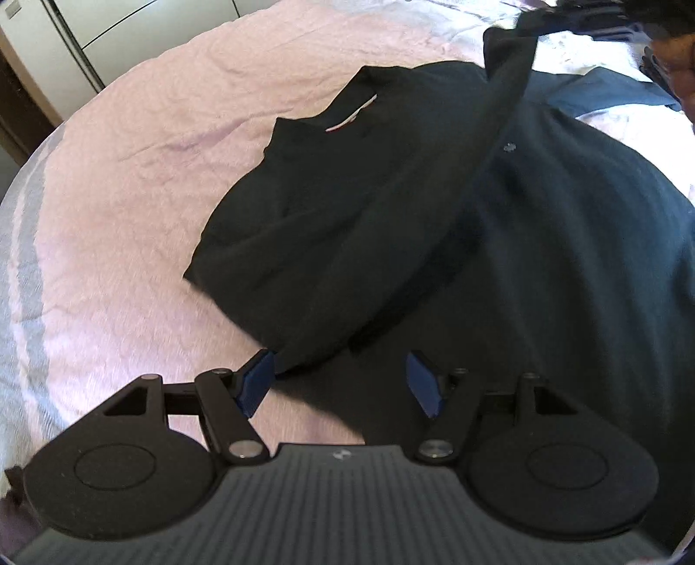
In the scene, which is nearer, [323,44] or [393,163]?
[393,163]

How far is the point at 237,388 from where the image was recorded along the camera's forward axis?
0.095 metres

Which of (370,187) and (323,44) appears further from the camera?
(323,44)

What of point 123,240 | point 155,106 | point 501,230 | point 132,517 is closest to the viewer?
point 132,517

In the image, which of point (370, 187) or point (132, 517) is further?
point (370, 187)

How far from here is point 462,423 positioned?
69mm

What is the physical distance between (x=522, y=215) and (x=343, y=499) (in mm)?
270

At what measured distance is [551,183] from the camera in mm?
253

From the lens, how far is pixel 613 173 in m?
0.250

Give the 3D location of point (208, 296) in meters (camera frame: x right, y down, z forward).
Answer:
(-0.124, 0.015, 0.279)

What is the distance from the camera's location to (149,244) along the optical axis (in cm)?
32.3

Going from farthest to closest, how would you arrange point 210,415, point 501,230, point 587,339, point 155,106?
1. point 155,106
2. point 501,230
3. point 587,339
4. point 210,415

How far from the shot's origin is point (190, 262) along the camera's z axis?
0.299 metres

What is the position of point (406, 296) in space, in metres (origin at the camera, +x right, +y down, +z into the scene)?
(0.046, 0.012, 0.233)

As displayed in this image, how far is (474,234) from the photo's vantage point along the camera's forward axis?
0.801 ft

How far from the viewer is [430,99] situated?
1.140ft

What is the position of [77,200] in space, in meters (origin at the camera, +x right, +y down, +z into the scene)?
(-0.459, -0.137, 0.404)

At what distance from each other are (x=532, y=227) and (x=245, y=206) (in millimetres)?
272

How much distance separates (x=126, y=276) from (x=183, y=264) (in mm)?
85

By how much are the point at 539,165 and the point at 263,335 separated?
0.301 meters

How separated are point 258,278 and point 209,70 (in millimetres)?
579

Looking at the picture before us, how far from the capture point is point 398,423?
0.620ft

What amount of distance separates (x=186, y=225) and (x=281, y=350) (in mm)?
195
